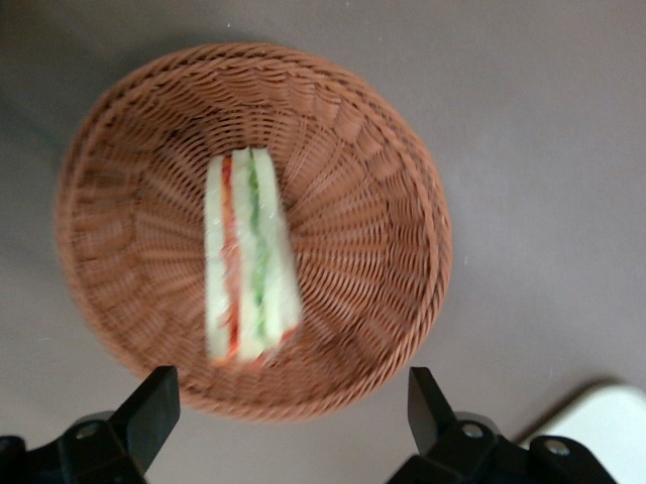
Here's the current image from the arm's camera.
<question>Report the depth value at pixel (442, 68).
A: 16 cm B: 29 cm</question>
<answer>B</answer>
<question>What's the camera's distance to pixel (513, 192)?
A: 46 cm B: 15 cm C: 32 cm D: 22 cm</question>
<answer>C</answer>
<question>How far is pixel (529, 204) from me, looking through this camera?
A: 15 cm B: 32 cm C: 68 cm</question>
<answer>B</answer>
<question>How far does pixel (404, 151) lie from the point of view of this shot?
A: 15 cm B: 26 cm</question>
<answer>B</answer>
<question>What's the as-the-crow-flies distance from pixel (529, 204) to pixel (513, 192)?
A: 4 cm B: 2 cm C: 6 cm D: 3 cm</question>
<answer>B</answer>
<question>Tell me how far into the scene pixel (318, 304) sits, measured from the camera.
A: 17 cm B: 34 cm</question>
<answer>B</answer>
<question>Could you tell me how far apart pixel (404, 151) and pixel (366, 14) really are?
A: 4 cm B: 3 cm C: 7 cm D: 11 cm</question>
<answer>D</answer>
<question>Say the depth of pixel (366, 14).
A: 71 cm B: 45 cm C: 113 cm D: 28 cm</question>
<answer>D</answer>
